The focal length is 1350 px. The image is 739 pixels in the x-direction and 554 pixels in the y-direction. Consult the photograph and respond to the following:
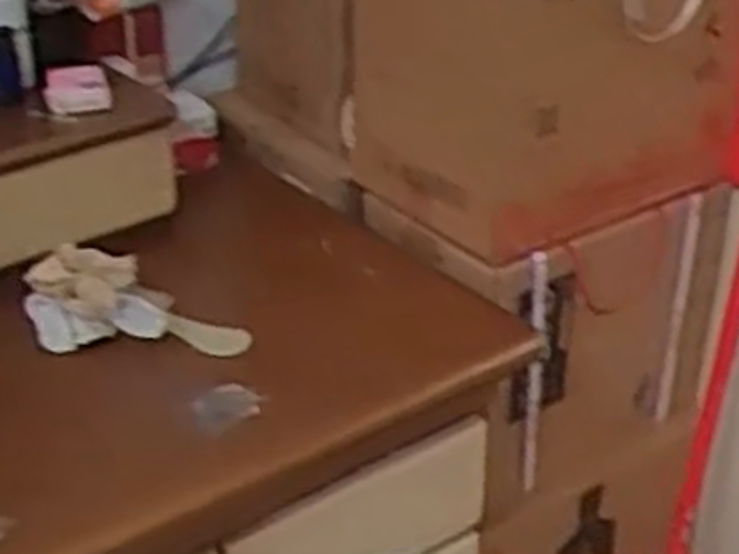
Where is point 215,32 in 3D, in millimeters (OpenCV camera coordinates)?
(-167, -265, 1454)

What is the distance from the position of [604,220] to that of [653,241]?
8.5 cm

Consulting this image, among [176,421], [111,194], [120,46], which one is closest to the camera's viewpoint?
[176,421]

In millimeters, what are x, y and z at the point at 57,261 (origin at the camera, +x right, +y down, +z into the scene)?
(-272, -14, 1164)

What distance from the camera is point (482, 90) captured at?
4.131 feet

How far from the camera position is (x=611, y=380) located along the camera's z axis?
144.9 cm

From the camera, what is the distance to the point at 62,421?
112.3 cm

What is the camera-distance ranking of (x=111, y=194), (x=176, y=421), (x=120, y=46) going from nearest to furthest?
1. (x=176, y=421)
2. (x=111, y=194)
3. (x=120, y=46)

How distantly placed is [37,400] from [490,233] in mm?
437

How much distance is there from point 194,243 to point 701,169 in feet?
1.684

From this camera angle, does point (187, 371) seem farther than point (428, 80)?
No

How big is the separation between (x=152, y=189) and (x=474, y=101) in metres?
0.315

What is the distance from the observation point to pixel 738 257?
141.6 centimetres

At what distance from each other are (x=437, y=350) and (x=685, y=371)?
1.614 ft

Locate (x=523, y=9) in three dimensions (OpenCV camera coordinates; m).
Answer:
(0.129, -0.225, 1.138)

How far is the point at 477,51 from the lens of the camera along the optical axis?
1.233m

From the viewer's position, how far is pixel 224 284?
1270 millimetres

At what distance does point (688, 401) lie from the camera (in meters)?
1.561

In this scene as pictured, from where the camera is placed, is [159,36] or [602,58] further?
[159,36]

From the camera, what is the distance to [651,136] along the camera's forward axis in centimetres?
130.0

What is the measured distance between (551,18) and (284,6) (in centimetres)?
40.0

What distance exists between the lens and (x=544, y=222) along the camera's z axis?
1240 mm
